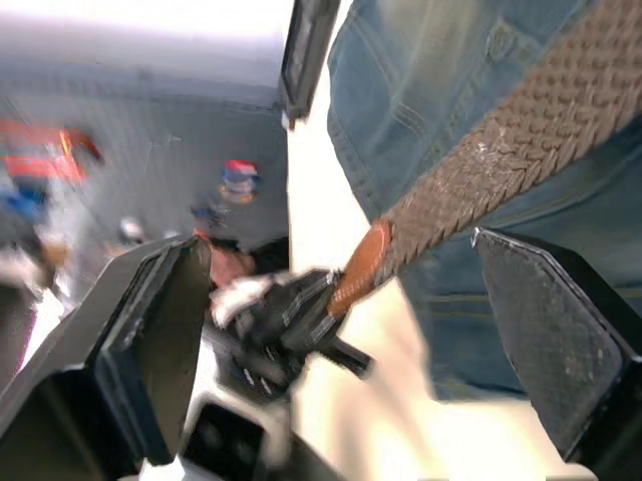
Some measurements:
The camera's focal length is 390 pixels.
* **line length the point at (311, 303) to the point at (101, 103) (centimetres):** 93.4
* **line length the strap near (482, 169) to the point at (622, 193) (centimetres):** 3.9
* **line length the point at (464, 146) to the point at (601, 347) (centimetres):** 7.9
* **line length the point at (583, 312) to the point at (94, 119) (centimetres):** 108.8
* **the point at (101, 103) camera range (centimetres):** 89.7
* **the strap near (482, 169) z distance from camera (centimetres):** 11.7
